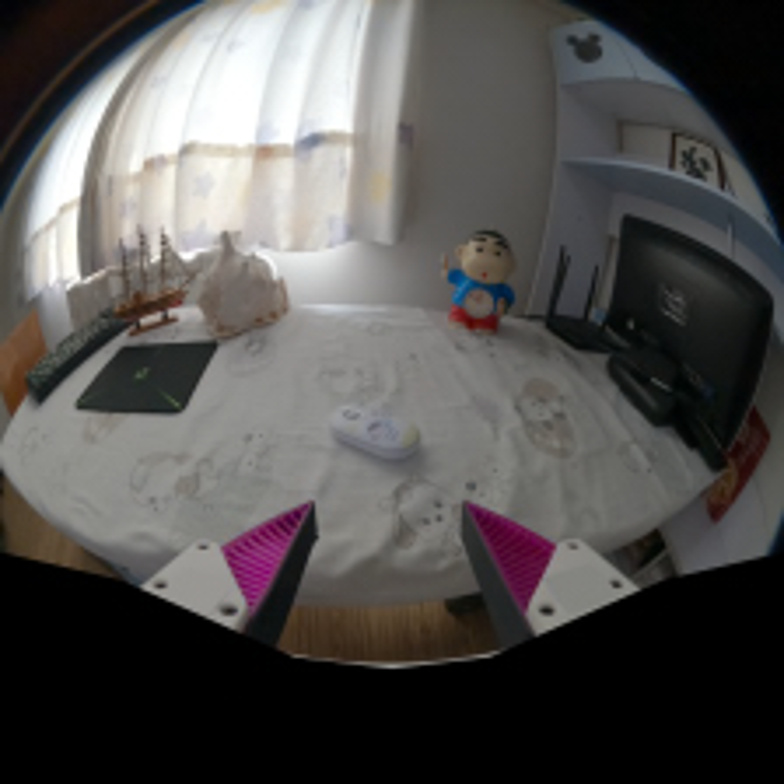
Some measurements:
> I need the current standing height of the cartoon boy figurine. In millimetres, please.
approximately 197 millimetres
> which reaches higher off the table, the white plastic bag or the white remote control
the white plastic bag
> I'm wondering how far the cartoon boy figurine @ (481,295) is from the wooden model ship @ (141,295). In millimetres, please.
approximately 728 millimetres
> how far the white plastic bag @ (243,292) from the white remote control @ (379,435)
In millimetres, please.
approximately 383 millimetres
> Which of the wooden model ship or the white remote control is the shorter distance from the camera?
the white remote control
